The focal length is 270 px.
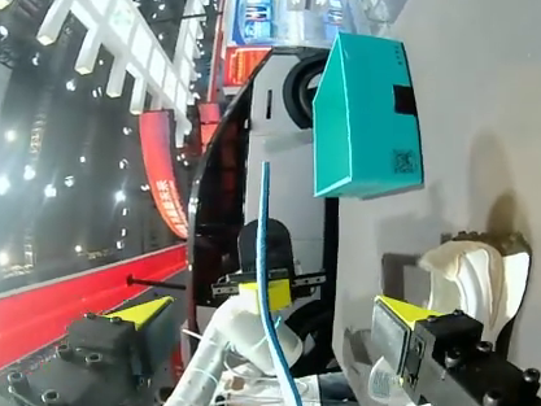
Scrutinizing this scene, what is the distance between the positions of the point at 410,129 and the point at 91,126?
682.5 cm

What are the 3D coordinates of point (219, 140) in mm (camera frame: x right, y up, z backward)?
(-530, 652, -2803)

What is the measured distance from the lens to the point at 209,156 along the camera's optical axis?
9.190 feet

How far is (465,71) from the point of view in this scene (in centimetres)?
28.2

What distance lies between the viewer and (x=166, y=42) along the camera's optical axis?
6.828 metres

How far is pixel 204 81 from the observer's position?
23.360 ft

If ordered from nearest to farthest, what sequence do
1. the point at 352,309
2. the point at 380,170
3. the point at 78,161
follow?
the point at 380,170 < the point at 352,309 < the point at 78,161

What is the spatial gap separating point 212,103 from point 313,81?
487.5 cm

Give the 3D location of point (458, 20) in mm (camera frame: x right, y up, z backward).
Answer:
(271, 266, -262)

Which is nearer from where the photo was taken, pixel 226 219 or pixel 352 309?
pixel 352 309

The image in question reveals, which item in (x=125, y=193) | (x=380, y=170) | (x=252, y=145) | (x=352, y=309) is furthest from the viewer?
(x=125, y=193)

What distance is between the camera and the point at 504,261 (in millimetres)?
199

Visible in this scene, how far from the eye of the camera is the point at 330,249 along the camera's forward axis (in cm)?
276.8

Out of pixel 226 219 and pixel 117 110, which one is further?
pixel 117 110

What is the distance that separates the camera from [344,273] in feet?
3.135

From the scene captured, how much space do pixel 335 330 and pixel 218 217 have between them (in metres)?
2.009

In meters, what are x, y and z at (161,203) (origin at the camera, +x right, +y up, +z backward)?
(-2.847, 0.004, -6.814)

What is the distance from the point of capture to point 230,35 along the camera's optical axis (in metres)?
6.593

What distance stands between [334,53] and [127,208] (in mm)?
7372

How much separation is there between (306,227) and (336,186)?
2.253 meters

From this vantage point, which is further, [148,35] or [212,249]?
[148,35]

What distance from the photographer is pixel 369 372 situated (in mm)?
606

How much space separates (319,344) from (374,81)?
2.867 m
